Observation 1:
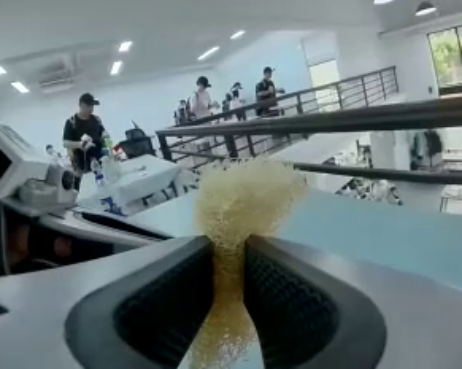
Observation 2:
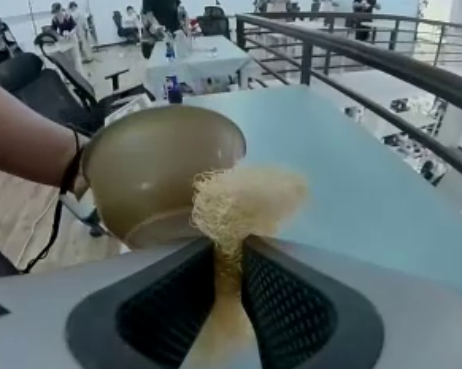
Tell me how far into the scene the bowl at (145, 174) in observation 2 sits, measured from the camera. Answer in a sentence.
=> Seen from the camera, the bowl at (145, 174) in observation 2 lies at a depth of 4.6 inches.
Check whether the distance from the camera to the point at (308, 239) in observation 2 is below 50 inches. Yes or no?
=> yes
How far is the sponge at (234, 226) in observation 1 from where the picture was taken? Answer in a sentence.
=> The sponge at (234, 226) in observation 1 lies at roughly 4.4 inches from the camera.
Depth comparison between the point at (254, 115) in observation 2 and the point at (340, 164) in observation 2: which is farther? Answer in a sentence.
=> For the point at (254, 115) in observation 2 versus the point at (340, 164) in observation 2, the deeper object is the point at (254, 115) in observation 2.
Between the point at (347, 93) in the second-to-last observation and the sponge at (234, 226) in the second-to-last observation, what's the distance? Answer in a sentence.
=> The 3D distance between the point at (347, 93) in the second-to-last observation and the sponge at (234, 226) in the second-to-last observation comes to 242.2 inches.
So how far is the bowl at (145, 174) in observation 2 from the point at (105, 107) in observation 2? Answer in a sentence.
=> The point at (105, 107) in observation 2 lies at a distance from the bowl at (145, 174) in observation 2 of about 80.1 inches.
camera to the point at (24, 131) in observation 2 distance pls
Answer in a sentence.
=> Seen from the camera, the point at (24, 131) in observation 2 lies at a depth of 8.8 inches.
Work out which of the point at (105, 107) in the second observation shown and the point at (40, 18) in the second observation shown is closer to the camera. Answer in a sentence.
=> Measured from the camera, the closer of the point at (105, 107) in the second observation shown and the point at (40, 18) in the second observation shown is the point at (105, 107) in the second observation shown.
